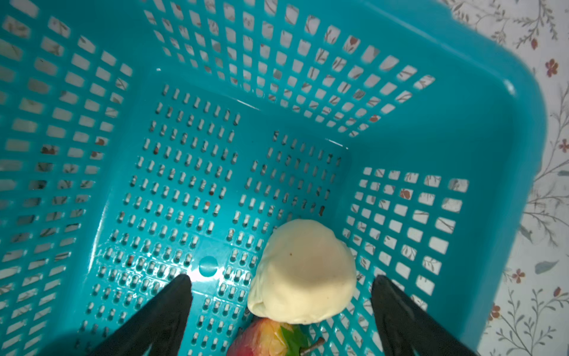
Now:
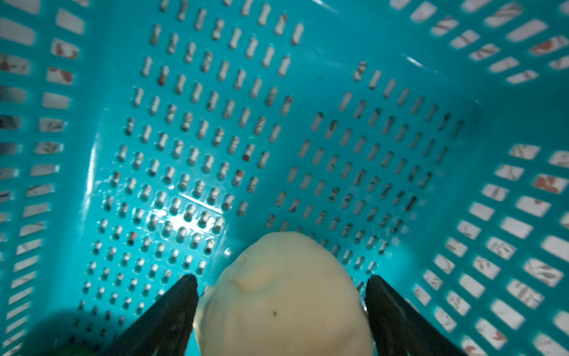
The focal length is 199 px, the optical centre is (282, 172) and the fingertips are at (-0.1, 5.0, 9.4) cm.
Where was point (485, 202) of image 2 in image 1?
[358, 203]
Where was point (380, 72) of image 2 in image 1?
[288, 135]
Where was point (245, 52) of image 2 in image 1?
[207, 131]
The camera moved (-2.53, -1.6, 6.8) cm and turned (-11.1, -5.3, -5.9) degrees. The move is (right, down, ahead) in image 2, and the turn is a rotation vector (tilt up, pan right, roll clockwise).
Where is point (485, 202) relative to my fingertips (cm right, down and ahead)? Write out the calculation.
Match in image 1: (358, 203)
Lens distortion: small
Corrected for the turn = (358, 203) rotated by (11.1, 5.3, 5.9) degrees = (377, 173)
Parallax in x = 377 - 485 = -108 px
Pixels from centre = 377 - 282 = 95 px
Depth = (focal length · move right - pixels from centre · move ahead) / parallax = (199 · (-2.53) - 95 · 6.8) / (-108) = (-503.47 - 646) / (-108) = -1149.47 / (-108) = 10.6 cm
Right of the camera = (x - centre x) · depth / focal length = (485 - 282) · 10.6 / 199 = 10.8 cm
Down from the camera = (y - centre y) · depth / focal length = (202 - 172) · 10.6 / 199 = 1.6 cm
Offset = (right, down, depth) - fingertips = (10.8, 1.6, 10.6) - (-0.1, 5.0, 9.4) = (10.9, -3.4, 1.2) cm
Between the fingers? no
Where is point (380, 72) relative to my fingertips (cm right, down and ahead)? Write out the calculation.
Match in image 1: (288, 135)
Lens distortion: small
Corrected for the turn = (288, 135) rotated by (11.1, 5.3, 5.9) degrees = (314, 95)
Parallax in x = 314 - 380 = -66 px
Pixels from centre = 314 - 282 = 32 px
Depth = (focal length · move right - pixels from centre · move ahead) / parallax = (199 · (-2.53) - 32 · 6.8) / (-66) = (-503.47 - 217.6) / (-66) = -721.07 / (-66) = 10.9 cm
Right of the camera ≈ 5.4 cm
Down from the camera ≈ -5.1 cm
Offset = (right, down, depth) - fingertips = (5.4, -5.1, 10.9) - (-0.1, 5.0, 9.4) = (5.5, -10.1, 1.5) cm
Between the fingers? no
